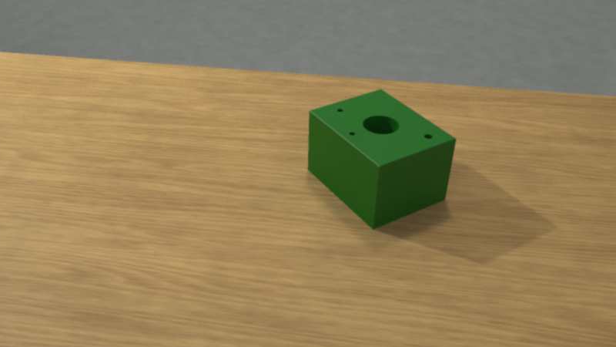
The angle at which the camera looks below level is 35 degrees.
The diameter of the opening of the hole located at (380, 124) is 0.03 metres.
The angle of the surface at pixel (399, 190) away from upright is 0 degrees.
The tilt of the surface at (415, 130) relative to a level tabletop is 0 degrees.
